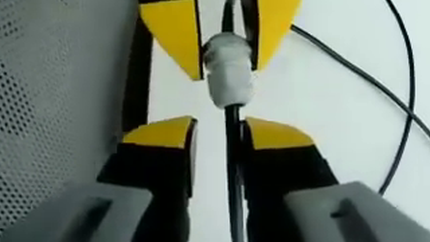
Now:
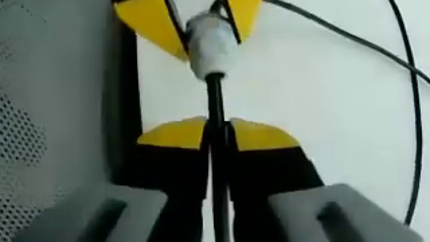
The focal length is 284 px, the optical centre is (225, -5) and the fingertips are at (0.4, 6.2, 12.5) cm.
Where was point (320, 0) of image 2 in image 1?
[335, 31]
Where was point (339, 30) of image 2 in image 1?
[350, 65]
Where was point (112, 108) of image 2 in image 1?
[117, 109]
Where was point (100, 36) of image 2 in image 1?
[116, 31]
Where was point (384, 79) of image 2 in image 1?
[383, 120]
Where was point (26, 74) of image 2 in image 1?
[34, 59]
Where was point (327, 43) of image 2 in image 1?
[336, 78]
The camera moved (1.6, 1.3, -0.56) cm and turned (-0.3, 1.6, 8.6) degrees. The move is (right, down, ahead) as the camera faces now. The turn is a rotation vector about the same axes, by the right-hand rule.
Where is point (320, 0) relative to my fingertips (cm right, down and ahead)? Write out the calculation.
Same point in image 1: (335, 31)
Lens distortion: too large to triangulate
Depth by eye ≈ 32.4 cm
Right of the camera ≈ 11.3 cm
Down from the camera ≈ 0.6 cm
Offset = (right, down, depth) - fingertips = (11.3, 0.6, 32.4) - (0.4, 6.2, 12.5) = (10.9, -5.6, 19.9) cm
If I closed now, would that point be between the fingertips? no
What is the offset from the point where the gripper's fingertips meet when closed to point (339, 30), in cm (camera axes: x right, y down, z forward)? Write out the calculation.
Same point in image 1: (350, 65)
Lens distortion: too large to triangulate
Depth by eye ≈ 30.0 cm
Right of the camera ≈ 12.8 cm
Down from the camera ≈ 3.9 cm
Offset = (right, down, depth) - fingertips = (12.8, 3.9, 30.0) - (0.4, 6.2, 12.5) = (12.4, -2.3, 17.5) cm
If I closed now, would that point be between the fingertips? no
